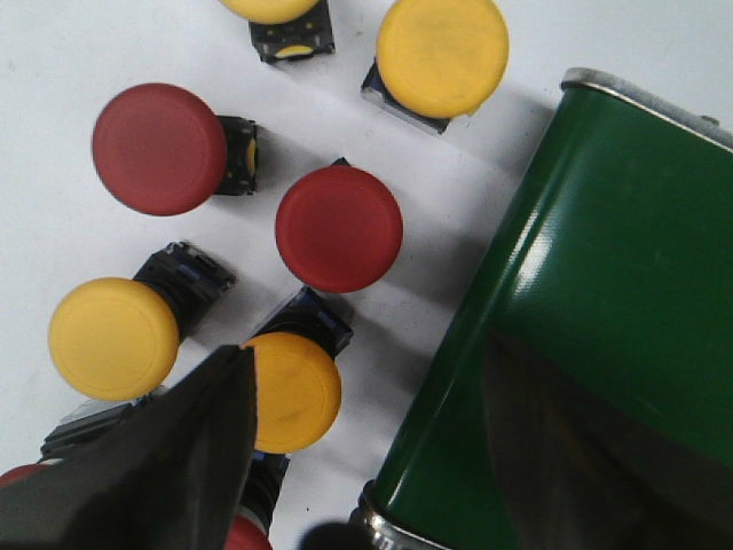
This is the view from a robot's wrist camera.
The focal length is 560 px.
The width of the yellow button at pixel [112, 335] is four centimetres.
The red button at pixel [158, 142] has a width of four centimetres.
